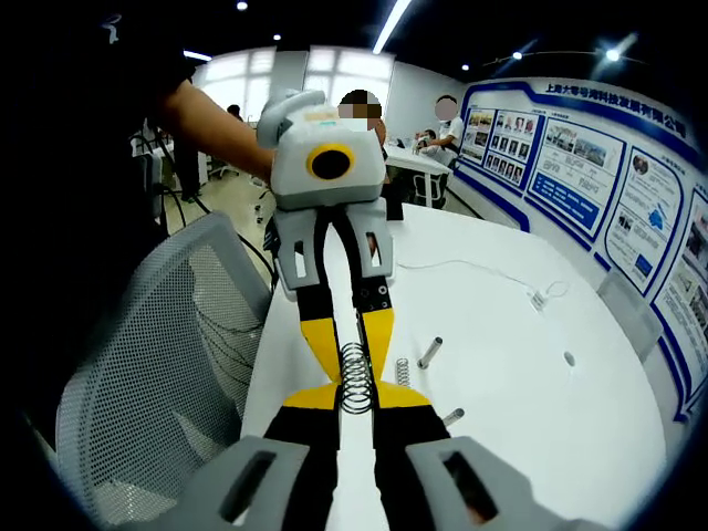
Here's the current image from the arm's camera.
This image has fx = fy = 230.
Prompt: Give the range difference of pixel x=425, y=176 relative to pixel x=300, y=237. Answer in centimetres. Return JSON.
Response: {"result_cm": 191}

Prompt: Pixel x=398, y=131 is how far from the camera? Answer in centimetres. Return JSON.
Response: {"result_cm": 384}

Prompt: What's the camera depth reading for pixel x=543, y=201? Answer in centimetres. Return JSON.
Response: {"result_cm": 194}

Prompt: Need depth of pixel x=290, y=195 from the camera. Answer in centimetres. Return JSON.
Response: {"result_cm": 14}

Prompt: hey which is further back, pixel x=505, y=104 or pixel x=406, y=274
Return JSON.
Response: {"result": "pixel x=505, y=104"}

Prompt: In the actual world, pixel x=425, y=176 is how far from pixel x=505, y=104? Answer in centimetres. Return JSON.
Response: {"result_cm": 225}

